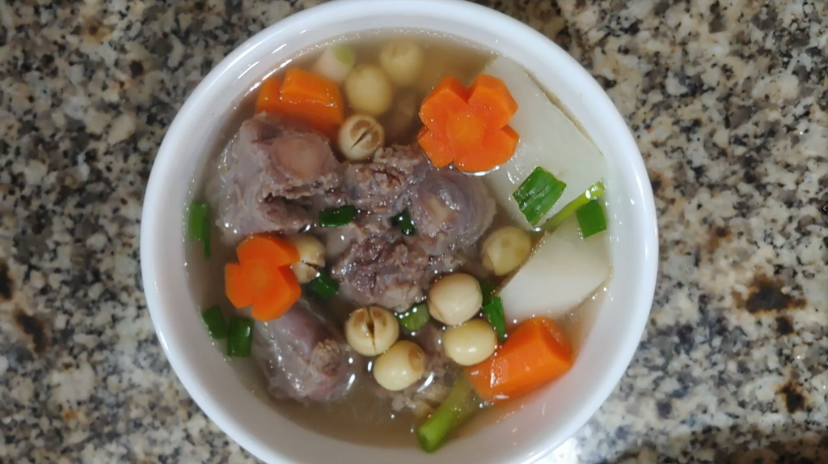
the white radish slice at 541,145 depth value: 10.6 in
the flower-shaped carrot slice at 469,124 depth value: 10.3 in
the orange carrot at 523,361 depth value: 10.9 in
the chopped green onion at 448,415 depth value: 11.0 in
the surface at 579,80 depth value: 9.8 in
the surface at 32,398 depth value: 11.7 in
